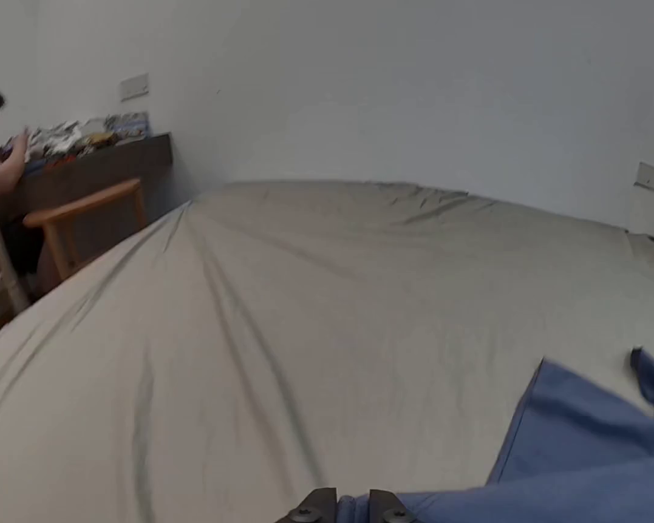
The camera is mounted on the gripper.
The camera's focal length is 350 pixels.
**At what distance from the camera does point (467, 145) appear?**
roughly 1172 millimetres

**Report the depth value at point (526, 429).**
roughly 285 millimetres

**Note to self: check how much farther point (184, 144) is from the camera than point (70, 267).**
roughly 465 millimetres

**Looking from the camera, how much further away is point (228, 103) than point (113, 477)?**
roughly 1058 millimetres

